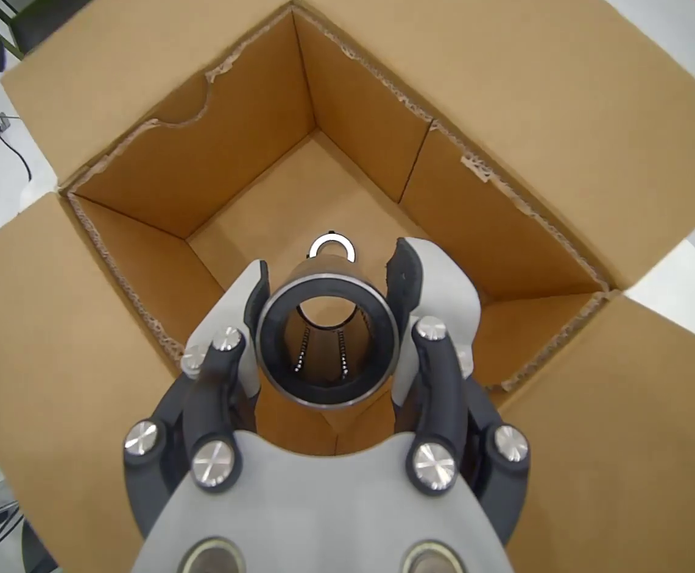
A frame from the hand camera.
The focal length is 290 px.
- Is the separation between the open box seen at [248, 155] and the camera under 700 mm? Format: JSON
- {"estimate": true}
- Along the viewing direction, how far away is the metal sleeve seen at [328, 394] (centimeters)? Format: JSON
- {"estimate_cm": 11.0}
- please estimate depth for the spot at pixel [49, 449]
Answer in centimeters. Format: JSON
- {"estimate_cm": 15.7}
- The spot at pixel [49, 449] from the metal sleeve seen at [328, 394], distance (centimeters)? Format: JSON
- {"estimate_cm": 18.6}
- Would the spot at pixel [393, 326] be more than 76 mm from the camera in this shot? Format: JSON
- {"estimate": true}
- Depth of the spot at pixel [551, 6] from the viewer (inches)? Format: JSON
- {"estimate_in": 6.5}
